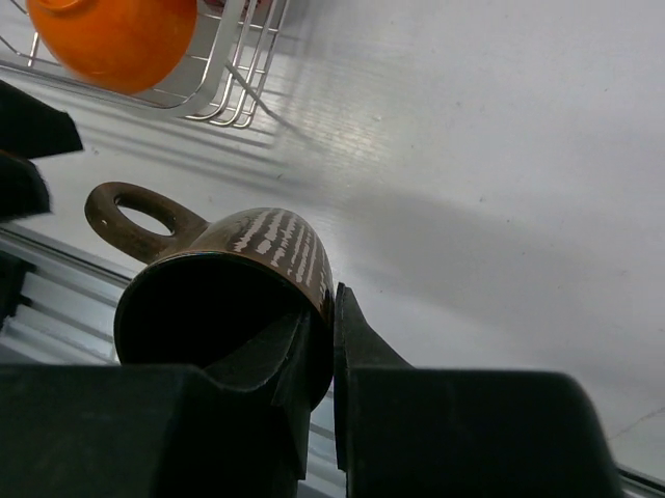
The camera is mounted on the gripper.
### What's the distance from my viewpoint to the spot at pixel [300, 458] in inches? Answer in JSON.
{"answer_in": 3.2}

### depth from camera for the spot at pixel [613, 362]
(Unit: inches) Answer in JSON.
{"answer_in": 10.3}

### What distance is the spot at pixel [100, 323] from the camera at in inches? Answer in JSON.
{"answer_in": 13.4}

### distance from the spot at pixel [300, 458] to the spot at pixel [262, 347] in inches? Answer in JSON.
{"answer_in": 0.9}

